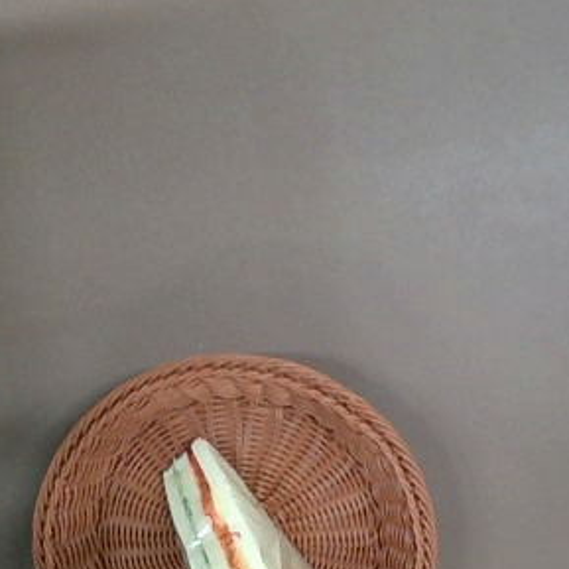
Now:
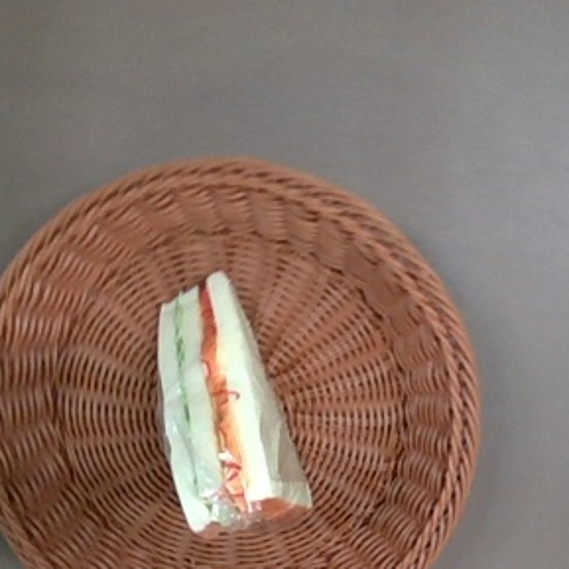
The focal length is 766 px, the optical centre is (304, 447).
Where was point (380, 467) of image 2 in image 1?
[367, 542]
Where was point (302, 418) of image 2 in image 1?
[294, 524]
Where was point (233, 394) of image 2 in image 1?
[235, 534]
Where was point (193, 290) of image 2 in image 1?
[184, 456]
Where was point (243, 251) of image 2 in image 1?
[212, 413]
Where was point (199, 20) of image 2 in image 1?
[128, 254]
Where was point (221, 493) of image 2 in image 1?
out of view
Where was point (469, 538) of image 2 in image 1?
out of view
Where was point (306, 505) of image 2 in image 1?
out of view
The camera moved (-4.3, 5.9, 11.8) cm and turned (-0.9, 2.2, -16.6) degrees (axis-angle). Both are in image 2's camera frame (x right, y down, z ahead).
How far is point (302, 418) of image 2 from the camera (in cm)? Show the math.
Same point in image 1: (294, 524)
Lens distortion: small
Corrected for the turn = (294, 524) rotated by (0.9, -2.2, 16.6) degrees = (245, 502)
Shift in y = 502 − 418 = 84 px
Pixels from centre = 502 − 447 = 55 px
Depth = (focal length × move down − pixels from centre × move ahead) / shift = (766 × 5.9 − 55 × 11.8) / 84 = (4519.4 − 649) / 84 = 3870.4 / 84 = 46.1 cm
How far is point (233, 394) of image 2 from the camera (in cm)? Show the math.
Same point in image 1: (235, 534)
Lens distortion: small
Corrected for the turn = (235, 534) rotated by (0.9, -2.2, 16.6) degrees = (185, 495)
Shift in y = 495 − 394 = 101 px
Pixels from centre = 495 − 447 = 48 px
Depth = (focal length × move down − pixels from centre × move ahead) / shift = (766 × 5.9 − 48 × 11.8) / 101 = (4519.4 − 566.4) / 101 = 3953 / 101 = 39.1 cm
